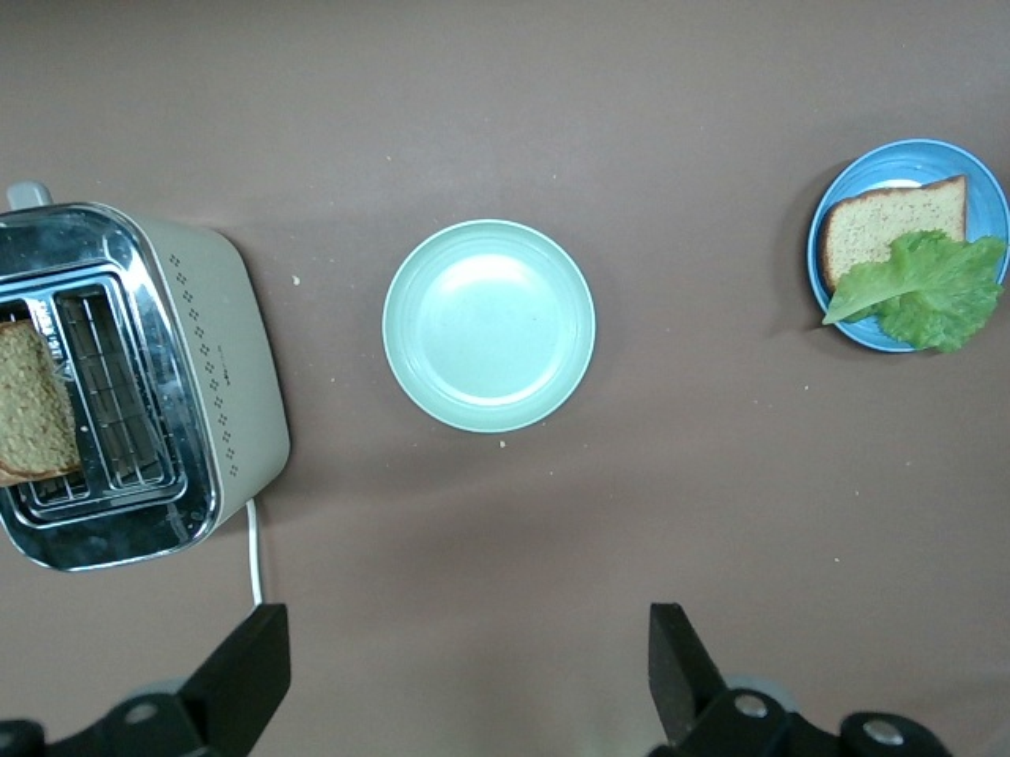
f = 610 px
Estimate the mint-green plate at (x=490, y=319)'s real width, not how big it looks in the image. [millimeters] Leave out the unit.
Answer: 197
Which is the far one, the bread at (x=871, y=220) or the toaster?
Answer: bread
